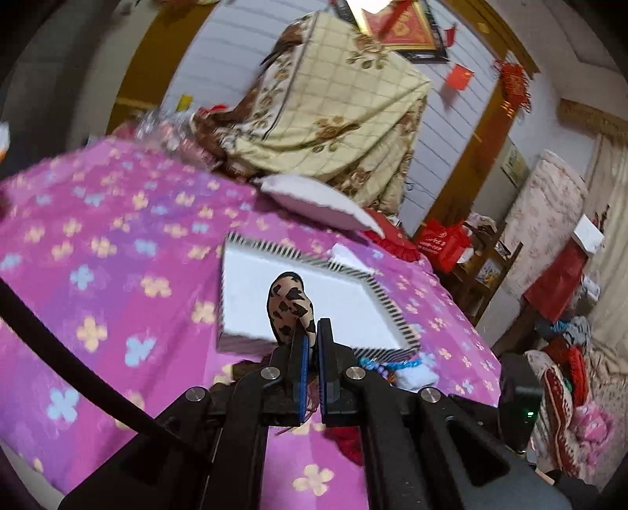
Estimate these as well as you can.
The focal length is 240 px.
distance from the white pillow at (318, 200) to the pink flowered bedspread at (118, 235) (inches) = 20.1
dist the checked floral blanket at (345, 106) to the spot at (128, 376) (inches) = 47.4
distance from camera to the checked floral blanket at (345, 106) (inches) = 37.6
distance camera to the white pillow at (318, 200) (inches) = 26.0
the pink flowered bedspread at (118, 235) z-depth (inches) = 11.2
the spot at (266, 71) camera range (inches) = 30.7
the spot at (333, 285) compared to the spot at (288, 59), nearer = spot at (333, 285)
